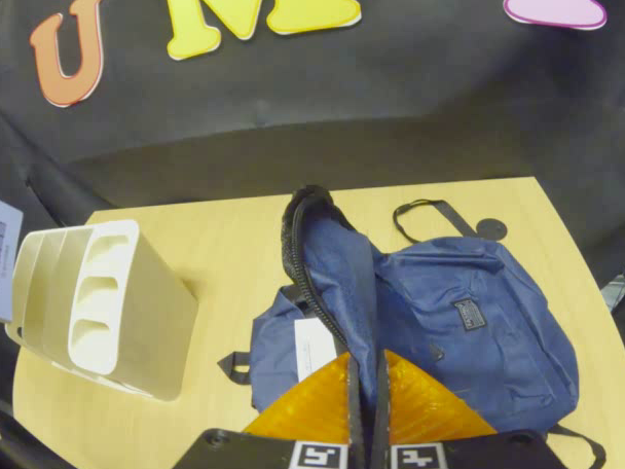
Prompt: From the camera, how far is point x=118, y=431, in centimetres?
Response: Approximately 39.2 centimetres.

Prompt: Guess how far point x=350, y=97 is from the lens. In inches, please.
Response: Approximately 20.9 inches.

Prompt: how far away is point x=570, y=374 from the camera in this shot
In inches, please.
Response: Approximately 10.6 inches.

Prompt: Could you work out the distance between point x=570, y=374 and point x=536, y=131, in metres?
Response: Approximately 0.484 metres.

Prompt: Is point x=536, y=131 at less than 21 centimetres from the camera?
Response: No.

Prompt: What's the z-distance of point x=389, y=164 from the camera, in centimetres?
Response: Approximately 63.7 centimetres.

